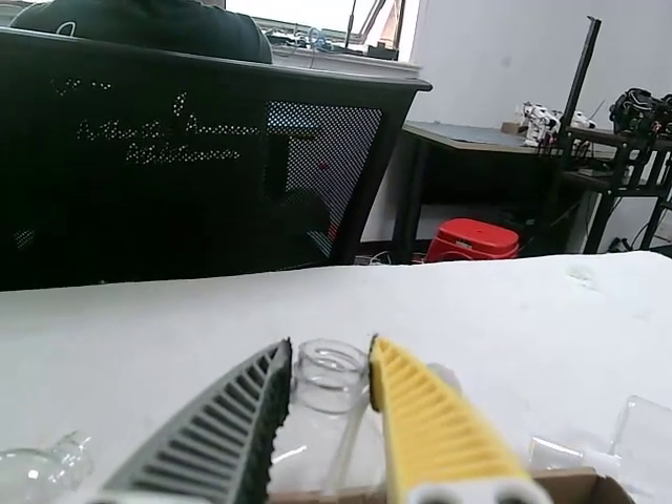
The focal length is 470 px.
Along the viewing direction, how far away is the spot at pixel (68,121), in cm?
40.1 cm.
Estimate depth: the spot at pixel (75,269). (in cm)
49.9 cm.
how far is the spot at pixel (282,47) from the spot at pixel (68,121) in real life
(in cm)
148.2 cm.
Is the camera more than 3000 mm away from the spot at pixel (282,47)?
No.
